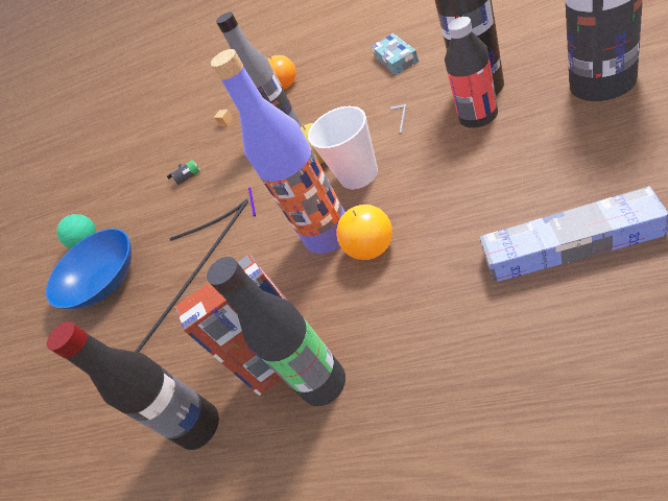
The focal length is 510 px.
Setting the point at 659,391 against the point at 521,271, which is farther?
the point at 521,271

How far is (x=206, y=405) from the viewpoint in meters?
0.62

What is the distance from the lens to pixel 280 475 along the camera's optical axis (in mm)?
561

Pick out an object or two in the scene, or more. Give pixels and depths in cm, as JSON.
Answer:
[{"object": "bottle", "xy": [470, 75], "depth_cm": 71.9}, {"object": "battery", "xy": [185, 172], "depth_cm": 98.5}, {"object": "cup", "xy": [349, 153], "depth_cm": 73.8}]

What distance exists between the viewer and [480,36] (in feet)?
2.42

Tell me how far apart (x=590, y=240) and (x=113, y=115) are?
3.916 ft

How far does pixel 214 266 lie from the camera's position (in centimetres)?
45.6

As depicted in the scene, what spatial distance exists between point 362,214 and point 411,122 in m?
0.27

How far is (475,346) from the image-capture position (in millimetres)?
569

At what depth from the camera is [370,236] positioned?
25.77 inches

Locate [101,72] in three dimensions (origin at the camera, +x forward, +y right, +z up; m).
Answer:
(1.559, -0.704, 0.539)

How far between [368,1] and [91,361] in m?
1.02

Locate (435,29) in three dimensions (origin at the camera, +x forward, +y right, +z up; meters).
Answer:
(1.004, 0.199, 0.431)

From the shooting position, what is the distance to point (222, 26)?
2.674ft

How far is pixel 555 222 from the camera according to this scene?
586mm

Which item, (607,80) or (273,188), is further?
(607,80)

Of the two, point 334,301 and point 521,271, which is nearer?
point 521,271

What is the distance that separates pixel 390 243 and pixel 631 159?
0.32 meters
